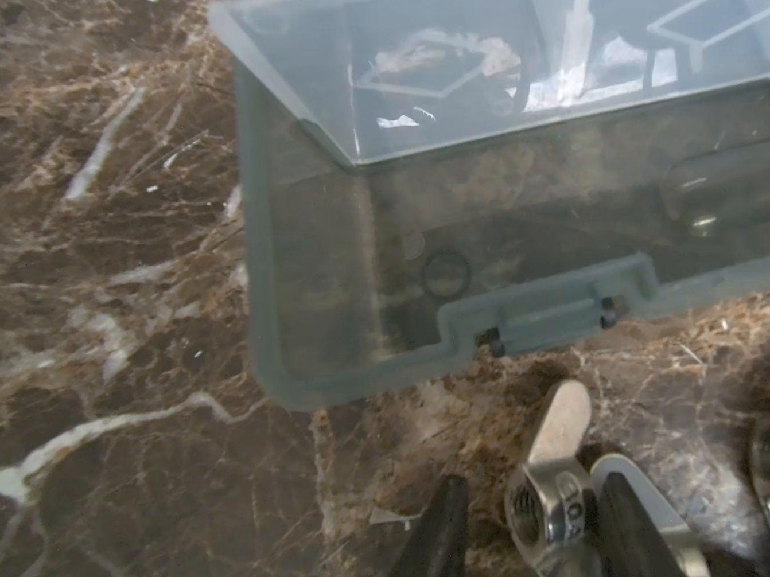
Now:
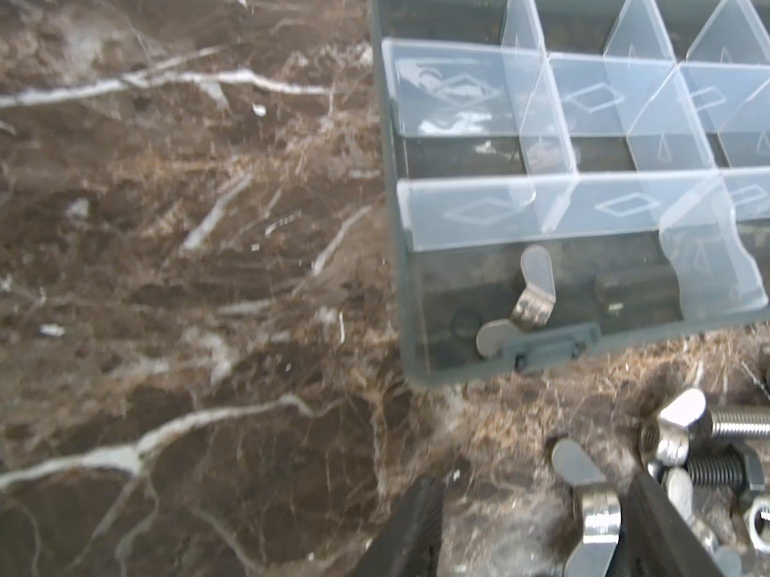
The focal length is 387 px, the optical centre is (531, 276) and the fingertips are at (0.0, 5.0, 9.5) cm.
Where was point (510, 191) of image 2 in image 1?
out of view
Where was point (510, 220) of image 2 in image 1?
[494, 85]
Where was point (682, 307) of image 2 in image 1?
out of view
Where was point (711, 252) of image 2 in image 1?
out of view
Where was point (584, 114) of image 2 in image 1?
out of view
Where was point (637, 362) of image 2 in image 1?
[743, 315]
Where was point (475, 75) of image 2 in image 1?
out of view
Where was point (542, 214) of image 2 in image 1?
[548, 61]
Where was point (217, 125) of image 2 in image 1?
[99, 26]
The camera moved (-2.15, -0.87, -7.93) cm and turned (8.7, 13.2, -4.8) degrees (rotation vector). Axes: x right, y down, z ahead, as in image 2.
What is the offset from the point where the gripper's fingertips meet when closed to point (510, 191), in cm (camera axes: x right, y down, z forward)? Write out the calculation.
Match in image 1: out of view, so can't triangulate
Depth: about 15.7 cm
Right of the camera: about -0.9 cm
Down from the camera: about -3.3 cm
From the fingertips = (right, down, depth) - fingertips = (-0.9, -3.3, 15.7) - (0.0, 5.0, 9.5) = (-0.9, -8.3, 6.2) cm
If I closed now, would that point be between the fingertips? no
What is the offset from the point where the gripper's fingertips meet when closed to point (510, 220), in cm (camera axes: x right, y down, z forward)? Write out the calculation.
Match in image 1: (494, 85)
Lens distortion: small
Without the rotation = (494, 85) rotated by (-8.7, -13.2, 4.8) degrees = (419, 141)
Disparity in x = 419 - 510 = -91 px
Pixels from centre = 419 - 531 = -112 px
Depth = (focal length * move right - pixels from centre * move ahead) / disparity = (387 * (-2.15) - (-112) * (-7.93)) / (-91) = (-832.05 - 888.16) / (-91) = -1720.21 / (-91) = 18.9 cm
Right of the camera = (x - centre x) * depth / focal length = (510 - 531) * 18.9 / 387 = -1.0 cm
Down from the camera = (y - centre y) * depth / focal length = (220 - 276) * 18.9 / 387 = -2.7 cm
From the fingertips = (right, down, depth) - fingertips = (-1.0, -2.7, 18.9) - (0.0, 5.0, 9.5) = (-1.0, -7.7, 9.4) cm
If I closed now, would that point be between the fingertips? no
